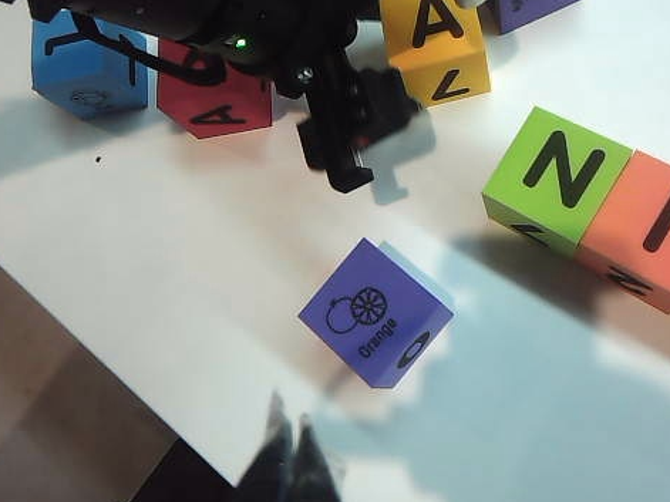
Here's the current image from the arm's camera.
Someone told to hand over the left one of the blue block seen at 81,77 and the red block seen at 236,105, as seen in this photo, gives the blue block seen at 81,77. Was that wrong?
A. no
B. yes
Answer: A. no
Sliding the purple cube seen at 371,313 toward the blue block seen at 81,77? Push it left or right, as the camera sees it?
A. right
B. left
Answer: B. left
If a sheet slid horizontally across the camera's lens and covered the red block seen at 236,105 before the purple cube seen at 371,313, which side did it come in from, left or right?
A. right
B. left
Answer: B. left
